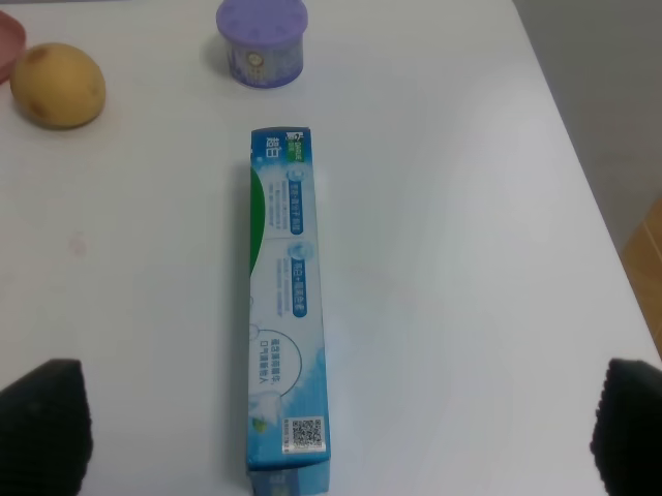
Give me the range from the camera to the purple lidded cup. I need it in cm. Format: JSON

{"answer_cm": 48.6}

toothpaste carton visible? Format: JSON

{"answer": true}

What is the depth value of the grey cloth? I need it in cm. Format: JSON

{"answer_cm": null}

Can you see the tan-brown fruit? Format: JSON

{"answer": true}

